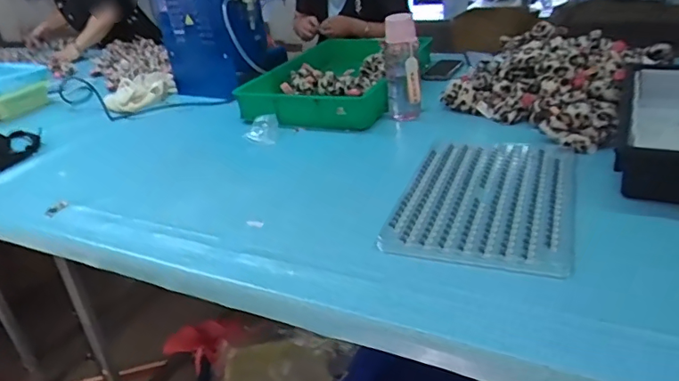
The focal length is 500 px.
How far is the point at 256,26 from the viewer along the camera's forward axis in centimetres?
142.8

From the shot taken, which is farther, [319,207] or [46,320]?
[46,320]

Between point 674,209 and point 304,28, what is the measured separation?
60.47 inches

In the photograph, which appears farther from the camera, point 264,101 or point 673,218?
point 264,101

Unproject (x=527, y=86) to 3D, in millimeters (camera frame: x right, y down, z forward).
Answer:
(413, -227, 1106)

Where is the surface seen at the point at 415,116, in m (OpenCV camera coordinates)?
(0.181, -0.177, 1.198)

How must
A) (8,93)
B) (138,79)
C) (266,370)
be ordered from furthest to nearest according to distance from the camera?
(138,79)
(8,93)
(266,370)

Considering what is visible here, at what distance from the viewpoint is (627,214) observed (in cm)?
74.5

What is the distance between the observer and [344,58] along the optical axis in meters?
1.690

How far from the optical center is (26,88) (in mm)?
1486

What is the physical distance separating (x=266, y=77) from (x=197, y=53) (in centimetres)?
28.8

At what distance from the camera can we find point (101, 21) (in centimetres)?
213.4

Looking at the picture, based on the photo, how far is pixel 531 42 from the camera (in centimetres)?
117.2

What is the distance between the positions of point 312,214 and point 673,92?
0.756 metres

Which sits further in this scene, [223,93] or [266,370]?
[223,93]

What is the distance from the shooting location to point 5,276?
1.393 metres

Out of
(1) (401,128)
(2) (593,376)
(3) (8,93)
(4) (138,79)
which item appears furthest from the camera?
(4) (138,79)

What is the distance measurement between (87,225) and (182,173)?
26.1 cm

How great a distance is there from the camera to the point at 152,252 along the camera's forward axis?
0.804m

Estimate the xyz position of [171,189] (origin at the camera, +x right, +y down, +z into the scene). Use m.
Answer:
(-0.352, -0.003, 1.058)

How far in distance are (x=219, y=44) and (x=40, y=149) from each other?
1.779 ft

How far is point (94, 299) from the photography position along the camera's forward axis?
1.391 m

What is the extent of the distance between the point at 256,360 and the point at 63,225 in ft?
2.146
